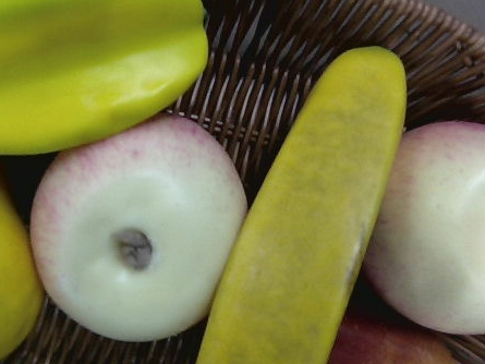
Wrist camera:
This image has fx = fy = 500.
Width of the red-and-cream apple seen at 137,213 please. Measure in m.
0.072 m
